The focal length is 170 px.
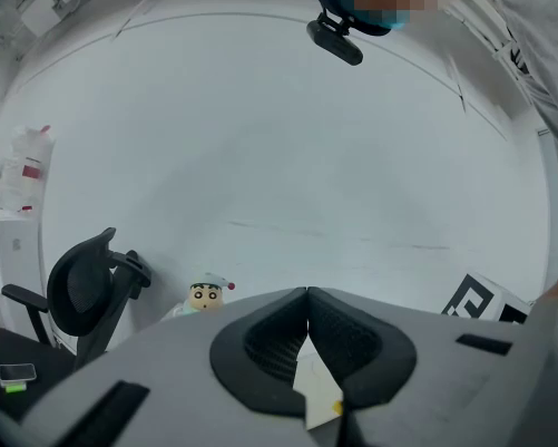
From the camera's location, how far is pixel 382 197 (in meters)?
0.581

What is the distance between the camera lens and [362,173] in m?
0.575

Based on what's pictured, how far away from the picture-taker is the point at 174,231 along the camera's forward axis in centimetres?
55.7

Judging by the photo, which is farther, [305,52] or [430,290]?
[430,290]

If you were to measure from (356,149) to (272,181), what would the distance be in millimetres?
355

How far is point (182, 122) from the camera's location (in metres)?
0.544

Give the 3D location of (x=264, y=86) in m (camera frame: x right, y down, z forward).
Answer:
(-0.076, -0.540, 0.550)

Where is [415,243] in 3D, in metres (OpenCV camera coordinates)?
(0.592, 0.101, 0.591)

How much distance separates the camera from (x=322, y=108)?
56.2cm

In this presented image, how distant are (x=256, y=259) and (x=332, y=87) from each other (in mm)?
757

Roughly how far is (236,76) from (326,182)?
575mm

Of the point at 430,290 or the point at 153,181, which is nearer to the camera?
the point at 153,181

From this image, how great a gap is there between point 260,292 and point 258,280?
0.045 meters

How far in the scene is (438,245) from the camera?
59.6cm

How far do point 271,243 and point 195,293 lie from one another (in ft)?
1.048

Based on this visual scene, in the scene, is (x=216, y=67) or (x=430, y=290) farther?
(x=430, y=290)

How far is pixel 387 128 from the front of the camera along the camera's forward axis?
57.3 cm

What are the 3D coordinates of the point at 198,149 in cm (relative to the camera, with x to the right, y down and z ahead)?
(-29.2, -25.5, 55.1)

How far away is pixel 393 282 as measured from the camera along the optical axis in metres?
0.593

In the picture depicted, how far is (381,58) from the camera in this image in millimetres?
559

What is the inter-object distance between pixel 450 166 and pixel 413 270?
60.6 centimetres
